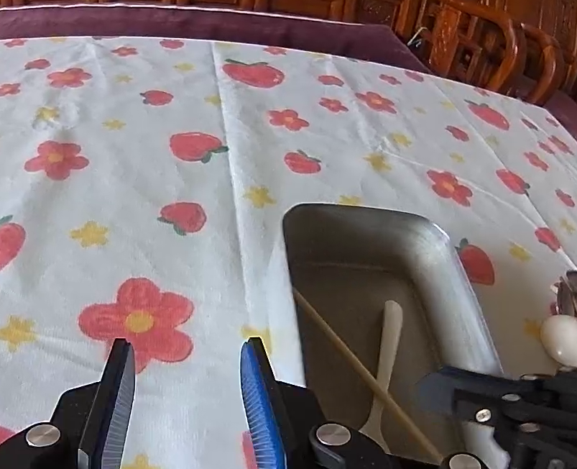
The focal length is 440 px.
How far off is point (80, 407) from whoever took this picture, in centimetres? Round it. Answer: About 8 cm
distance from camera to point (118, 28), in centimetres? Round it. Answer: About 87 cm
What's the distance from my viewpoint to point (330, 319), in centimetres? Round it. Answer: About 28 cm
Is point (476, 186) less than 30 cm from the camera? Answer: No
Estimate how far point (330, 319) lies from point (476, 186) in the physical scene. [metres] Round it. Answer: About 0.28 m
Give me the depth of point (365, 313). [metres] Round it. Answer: About 0.30 m
